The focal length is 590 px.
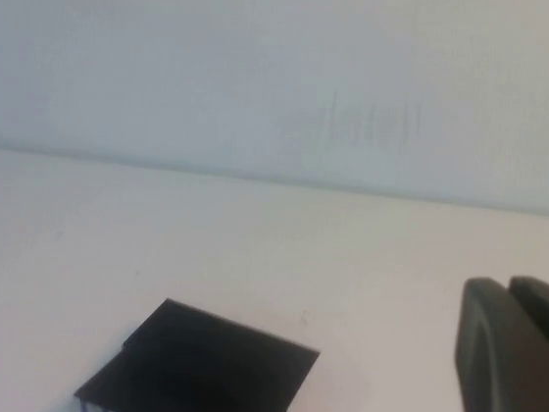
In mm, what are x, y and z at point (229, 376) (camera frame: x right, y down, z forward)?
(-38, 143, 497)

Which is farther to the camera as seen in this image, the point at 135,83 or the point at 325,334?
the point at 135,83

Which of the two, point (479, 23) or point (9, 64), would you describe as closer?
point (479, 23)

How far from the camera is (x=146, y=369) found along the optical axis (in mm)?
505

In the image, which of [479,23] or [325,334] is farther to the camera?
[479,23]

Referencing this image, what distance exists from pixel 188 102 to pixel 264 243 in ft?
0.847

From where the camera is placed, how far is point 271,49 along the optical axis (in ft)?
2.628

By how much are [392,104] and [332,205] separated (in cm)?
16.4

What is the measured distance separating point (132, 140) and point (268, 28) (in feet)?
0.957

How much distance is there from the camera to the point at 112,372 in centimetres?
50.3

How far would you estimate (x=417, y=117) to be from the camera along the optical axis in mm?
799

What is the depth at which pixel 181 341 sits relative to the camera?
1.748 ft

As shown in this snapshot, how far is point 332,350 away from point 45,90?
62.2cm

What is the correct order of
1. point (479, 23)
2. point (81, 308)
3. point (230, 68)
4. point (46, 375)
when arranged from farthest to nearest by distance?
point (230, 68), point (479, 23), point (81, 308), point (46, 375)

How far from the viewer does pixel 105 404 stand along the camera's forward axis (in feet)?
1.560

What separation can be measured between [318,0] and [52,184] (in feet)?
1.561

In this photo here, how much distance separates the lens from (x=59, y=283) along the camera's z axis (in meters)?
0.681

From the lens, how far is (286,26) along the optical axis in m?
0.780

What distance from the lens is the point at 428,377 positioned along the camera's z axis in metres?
0.555

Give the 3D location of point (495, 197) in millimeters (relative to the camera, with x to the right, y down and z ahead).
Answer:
(311, -12, 834)

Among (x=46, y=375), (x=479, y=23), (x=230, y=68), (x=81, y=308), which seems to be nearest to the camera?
(x=46, y=375)

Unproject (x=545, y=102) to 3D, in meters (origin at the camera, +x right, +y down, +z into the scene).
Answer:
(0.342, -0.131, 0.750)

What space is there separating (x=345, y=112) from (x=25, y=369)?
50.9cm
